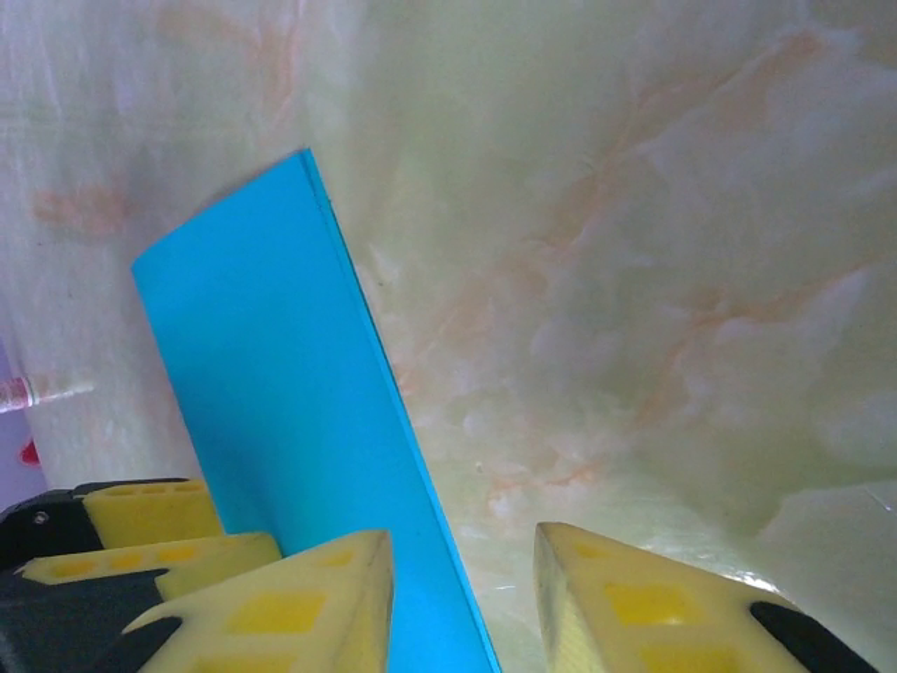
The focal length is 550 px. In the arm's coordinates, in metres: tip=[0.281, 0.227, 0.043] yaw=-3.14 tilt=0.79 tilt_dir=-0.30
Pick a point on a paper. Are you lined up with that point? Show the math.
Paper: at (265, 365)
Going straight down, the gripper lands at: (563, 485)
Offset right in the picture ≈ -0.103 m
Offset up in the picture ≈ 0.011 m
Picture right, in the arm's axes = (cos(yaw), sin(yaw)) = (cos(-3.14), sin(-3.14)) = (-1.000, -0.002)
Picture up, in the arm's axes = (-sin(yaw), cos(yaw)) = (0.002, -1.000)
Move = offset right * picture right + offset up * picture up = -0.103 * (-1.000, -0.002) + 0.011 * (0.002, -1.000) = (0.103, -0.011) m
New position = tip + move = (0.281, 0.227) + (0.103, -0.011) = (0.384, 0.216) m
Length of the move = sqrt(0.103^2 + (-0.011)^2) = 0.104 m
Lined up (within 0.02 m)? 0.104 >= 0.02, so no
